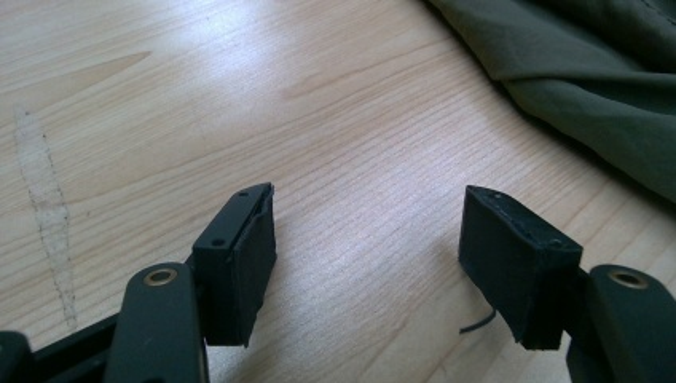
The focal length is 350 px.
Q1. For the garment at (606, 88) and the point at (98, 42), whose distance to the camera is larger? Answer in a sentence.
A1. The more distant is the point at (98, 42).

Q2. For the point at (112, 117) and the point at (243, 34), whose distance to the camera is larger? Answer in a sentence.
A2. The more distant is the point at (243, 34).

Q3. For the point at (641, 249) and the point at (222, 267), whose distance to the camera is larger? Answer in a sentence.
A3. The more distant is the point at (641, 249).

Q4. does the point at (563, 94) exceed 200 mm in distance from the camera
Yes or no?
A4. No.

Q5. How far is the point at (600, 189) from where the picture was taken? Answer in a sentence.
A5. The camera is 124 mm from the point at (600, 189).

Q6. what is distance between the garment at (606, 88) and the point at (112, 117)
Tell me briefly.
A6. About 179 mm.

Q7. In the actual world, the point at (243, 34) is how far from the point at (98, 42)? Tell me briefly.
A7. Around 63 mm, point to point.

